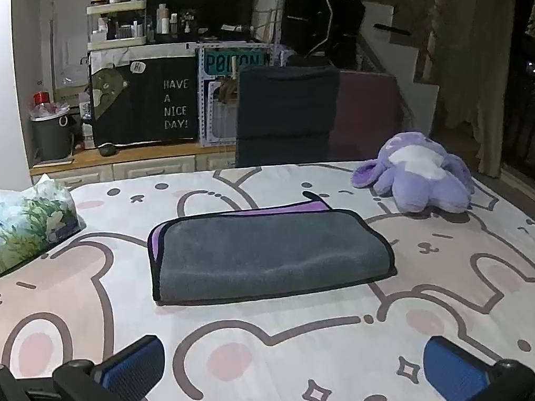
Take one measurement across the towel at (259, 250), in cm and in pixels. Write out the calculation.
True span ≈ 30.6 cm
Edges: (150, 270), (375, 230)
Span in the image = √((375 - 150)² + (270 - 230)²) = 229 px
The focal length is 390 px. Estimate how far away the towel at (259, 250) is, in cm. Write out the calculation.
Distance from the camera = focal length · true span / span in the image = 390 · 30.6 / 229 = 52.1 cm
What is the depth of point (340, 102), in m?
2.005
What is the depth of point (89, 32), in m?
1.723
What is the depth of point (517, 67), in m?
2.518
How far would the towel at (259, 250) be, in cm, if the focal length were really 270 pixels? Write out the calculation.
Distance from the camera = focal length · true span / span in the image = 270 · 30.6 / 229 = 36.1 cm
